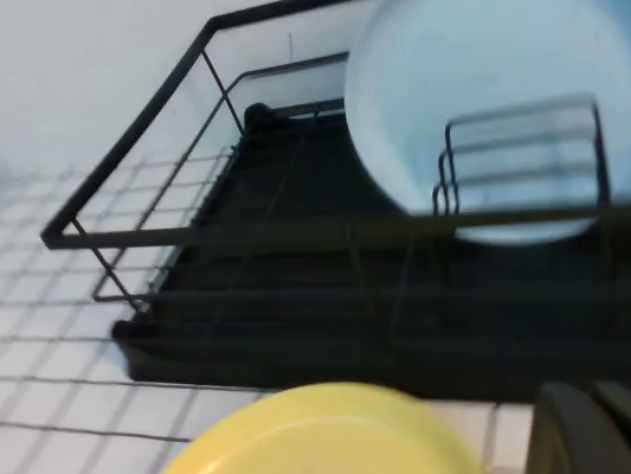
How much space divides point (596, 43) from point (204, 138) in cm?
42.9

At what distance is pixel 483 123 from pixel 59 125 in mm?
524

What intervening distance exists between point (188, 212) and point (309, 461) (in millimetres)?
338

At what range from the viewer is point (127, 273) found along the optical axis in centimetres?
60.5

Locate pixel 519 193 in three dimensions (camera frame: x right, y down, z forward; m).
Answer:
(0.134, -0.029, 0.479)

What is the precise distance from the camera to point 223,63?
694mm

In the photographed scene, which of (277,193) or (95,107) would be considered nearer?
(277,193)

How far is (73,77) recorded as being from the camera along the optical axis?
75.5 centimetres

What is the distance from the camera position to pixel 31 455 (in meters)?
0.47

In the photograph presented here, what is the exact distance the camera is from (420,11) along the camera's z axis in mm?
444

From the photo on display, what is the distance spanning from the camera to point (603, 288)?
0.41 meters

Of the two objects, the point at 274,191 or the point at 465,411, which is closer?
the point at 465,411

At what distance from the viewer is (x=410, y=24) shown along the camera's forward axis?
1.476 feet

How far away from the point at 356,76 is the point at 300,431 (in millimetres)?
232

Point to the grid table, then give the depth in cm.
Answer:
[30,407], 51.2 cm

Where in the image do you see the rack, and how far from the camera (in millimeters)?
(278, 300), 488 millimeters

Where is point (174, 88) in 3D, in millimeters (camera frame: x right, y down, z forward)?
(-116, -123, 589)

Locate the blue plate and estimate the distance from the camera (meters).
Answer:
[502,85], 0.459 meters

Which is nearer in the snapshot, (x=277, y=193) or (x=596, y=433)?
(x=596, y=433)

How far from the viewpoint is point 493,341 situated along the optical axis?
0.39 meters
